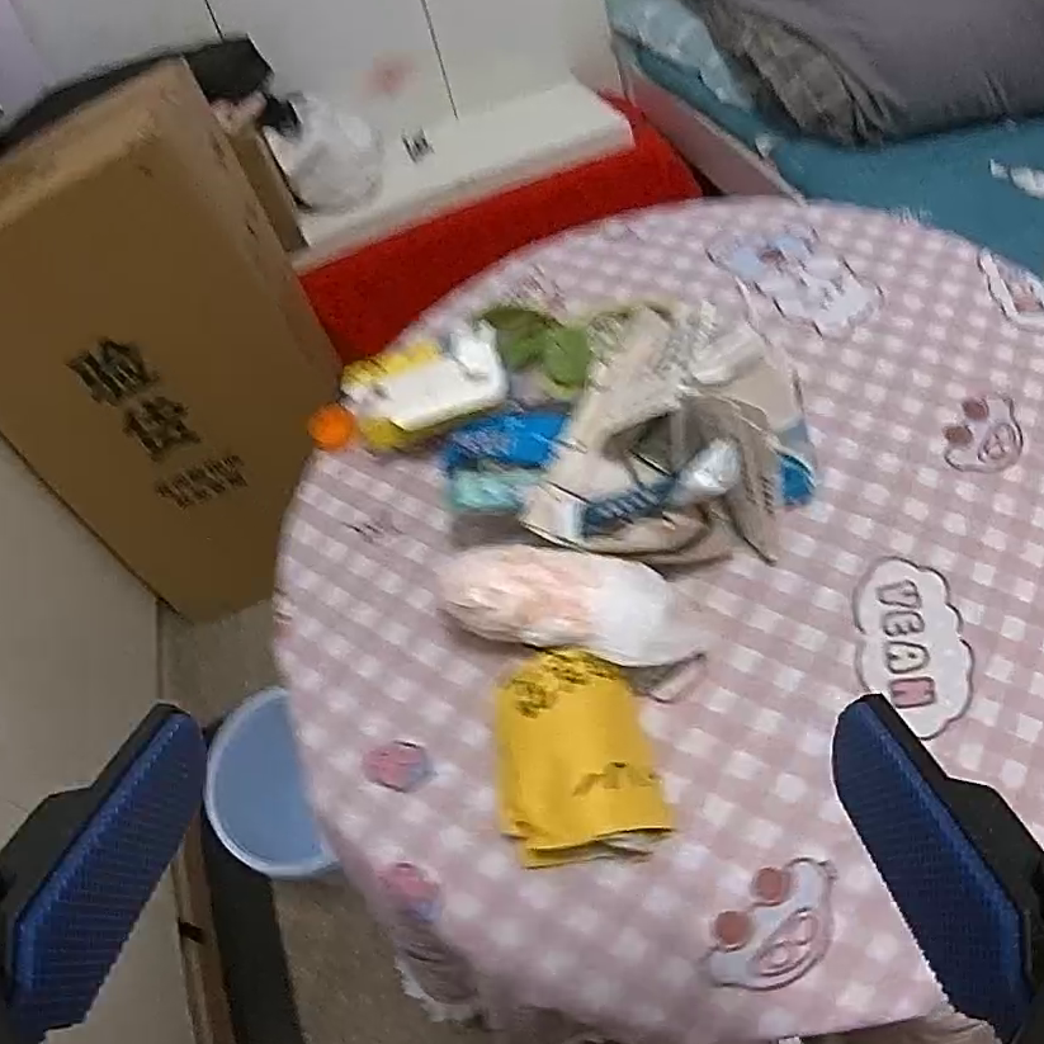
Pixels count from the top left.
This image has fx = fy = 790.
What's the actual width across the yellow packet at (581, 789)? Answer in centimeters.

Somewhere near 6.5 cm.

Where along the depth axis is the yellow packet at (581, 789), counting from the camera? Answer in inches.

It's roughly 11.6 in from the lens.

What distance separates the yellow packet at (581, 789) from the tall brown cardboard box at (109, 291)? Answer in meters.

Somewhere around 0.849 m.

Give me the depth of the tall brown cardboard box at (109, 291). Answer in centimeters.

Approximately 85.0 cm.

